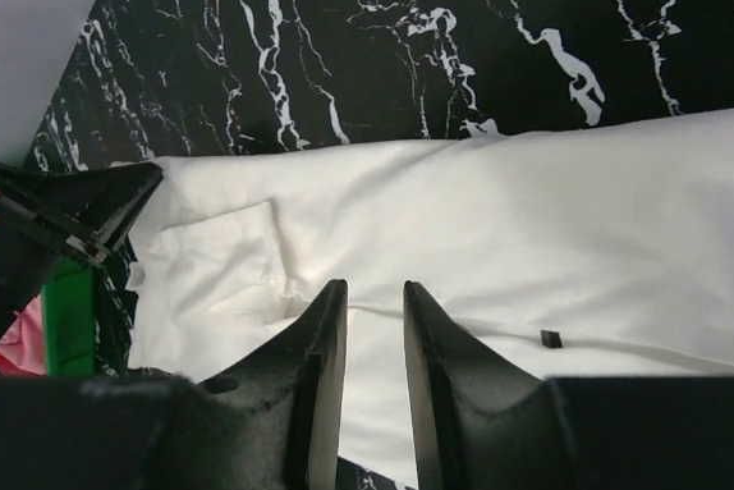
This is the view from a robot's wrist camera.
Q1. If I wanted my jaws lined up with the white cloth near (632, 238), how far would I slide sideways in cm?
A1. Right by 11.9 centimeters.

Q2. From the camera, how far is the white cloth near (632, 238) in cm?
A2. 23.0 centimeters.

